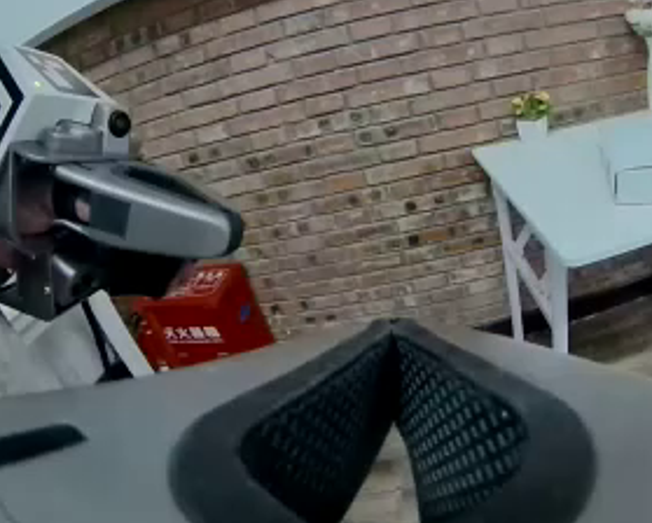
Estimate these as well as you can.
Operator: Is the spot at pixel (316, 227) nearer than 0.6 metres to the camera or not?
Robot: no
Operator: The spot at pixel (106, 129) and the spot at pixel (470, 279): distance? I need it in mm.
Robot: 1157 millimetres
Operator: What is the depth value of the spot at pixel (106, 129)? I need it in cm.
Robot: 21.6 centimetres
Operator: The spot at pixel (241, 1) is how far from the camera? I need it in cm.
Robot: 82.8 centimetres
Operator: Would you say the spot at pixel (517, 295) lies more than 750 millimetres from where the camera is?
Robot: yes
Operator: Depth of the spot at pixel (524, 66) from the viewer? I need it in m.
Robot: 0.776 metres
